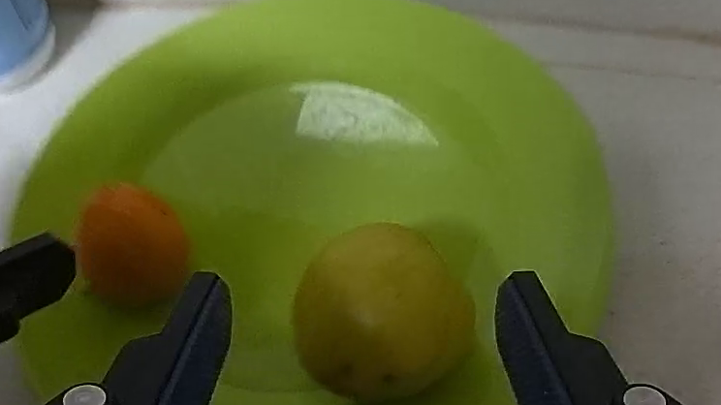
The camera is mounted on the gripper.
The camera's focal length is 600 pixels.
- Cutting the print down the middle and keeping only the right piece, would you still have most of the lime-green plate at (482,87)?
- yes
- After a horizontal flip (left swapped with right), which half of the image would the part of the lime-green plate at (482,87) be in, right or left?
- left
